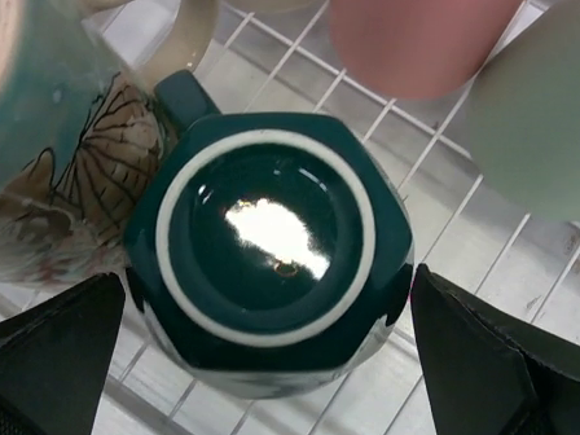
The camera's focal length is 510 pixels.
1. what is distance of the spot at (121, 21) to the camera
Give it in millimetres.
about 287mm
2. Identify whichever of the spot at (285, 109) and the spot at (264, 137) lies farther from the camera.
the spot at (285, 109)
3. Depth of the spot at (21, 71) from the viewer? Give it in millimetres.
about 91mm
